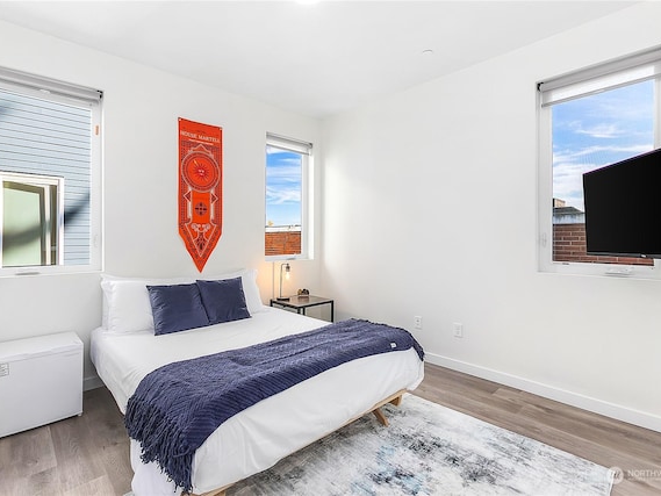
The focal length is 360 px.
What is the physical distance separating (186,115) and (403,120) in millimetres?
2170

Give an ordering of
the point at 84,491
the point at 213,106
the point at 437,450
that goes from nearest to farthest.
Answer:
the point at 84,491 → the point at 437,450 → the point at 213,106

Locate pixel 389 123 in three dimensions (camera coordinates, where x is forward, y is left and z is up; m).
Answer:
(3.88, -0.63, 1.34)

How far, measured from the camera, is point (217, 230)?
11.9 feet

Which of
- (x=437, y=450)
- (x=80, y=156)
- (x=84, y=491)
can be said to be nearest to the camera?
(x=84, y=491)

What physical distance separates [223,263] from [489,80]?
3.01 meters

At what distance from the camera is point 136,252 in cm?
308

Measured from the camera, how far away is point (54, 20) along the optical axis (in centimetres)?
245

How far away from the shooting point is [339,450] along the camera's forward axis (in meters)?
2.08

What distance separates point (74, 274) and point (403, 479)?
2744mm

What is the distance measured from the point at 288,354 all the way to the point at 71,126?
2563 millimetres

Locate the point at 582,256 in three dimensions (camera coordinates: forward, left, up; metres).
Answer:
(2.79, -1.92, -0.06)

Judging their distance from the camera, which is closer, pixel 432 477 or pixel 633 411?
pixel 432 477

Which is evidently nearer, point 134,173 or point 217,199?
point 134,173

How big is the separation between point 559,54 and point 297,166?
2.83 m

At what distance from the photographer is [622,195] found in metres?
2.19

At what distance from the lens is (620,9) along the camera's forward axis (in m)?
2.48

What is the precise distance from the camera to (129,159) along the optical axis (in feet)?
9.92

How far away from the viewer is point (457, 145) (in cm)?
334

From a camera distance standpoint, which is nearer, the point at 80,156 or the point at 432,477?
the point at 432,477

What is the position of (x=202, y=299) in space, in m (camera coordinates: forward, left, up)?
(2.97, 1.07, -0.43)

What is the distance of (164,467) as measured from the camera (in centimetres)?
142

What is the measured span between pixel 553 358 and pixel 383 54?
9.15 feet
